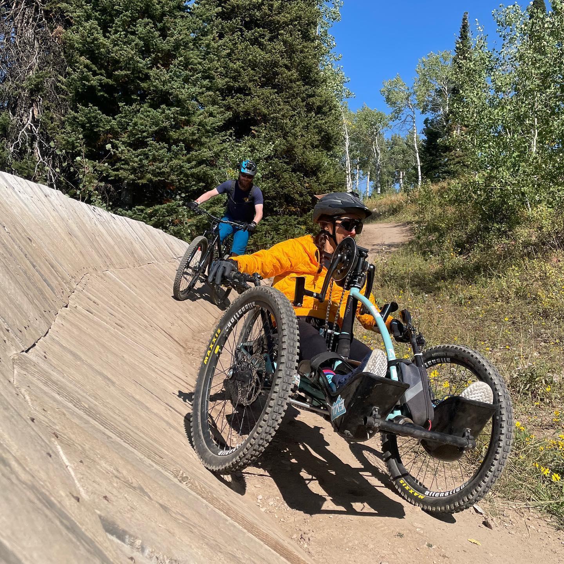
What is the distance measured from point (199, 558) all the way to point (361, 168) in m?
69.2

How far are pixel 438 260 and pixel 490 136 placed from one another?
11.8 ft

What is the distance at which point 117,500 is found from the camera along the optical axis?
1580mm

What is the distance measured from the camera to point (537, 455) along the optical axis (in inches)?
158

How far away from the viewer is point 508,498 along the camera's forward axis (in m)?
3.61

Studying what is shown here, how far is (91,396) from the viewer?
2.38 m

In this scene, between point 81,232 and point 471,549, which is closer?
point 471,549

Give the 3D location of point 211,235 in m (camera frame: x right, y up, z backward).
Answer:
(-1.04, 0.68, -7.53)

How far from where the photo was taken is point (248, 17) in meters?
19.1

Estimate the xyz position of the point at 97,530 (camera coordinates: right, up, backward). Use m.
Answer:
(-0.48, -0.65, -1.35)

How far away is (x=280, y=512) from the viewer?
3.00 metres

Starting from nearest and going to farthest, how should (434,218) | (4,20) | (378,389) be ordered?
(378,389)
(4,20)
(434,218)

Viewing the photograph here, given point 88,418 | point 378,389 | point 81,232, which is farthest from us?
point 81,232

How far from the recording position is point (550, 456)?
3.99 metres

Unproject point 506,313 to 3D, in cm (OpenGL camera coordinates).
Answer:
(358, -51, -817)

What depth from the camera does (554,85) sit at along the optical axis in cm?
1219

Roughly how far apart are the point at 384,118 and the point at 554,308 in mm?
56684

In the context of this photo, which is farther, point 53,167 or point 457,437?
point 53,167

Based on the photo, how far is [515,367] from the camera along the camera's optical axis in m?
5.58

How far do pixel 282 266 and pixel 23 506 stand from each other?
2.72 meters

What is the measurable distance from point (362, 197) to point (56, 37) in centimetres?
3979

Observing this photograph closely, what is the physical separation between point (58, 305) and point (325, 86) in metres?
21.0

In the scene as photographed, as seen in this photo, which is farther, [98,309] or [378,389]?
[98,309]
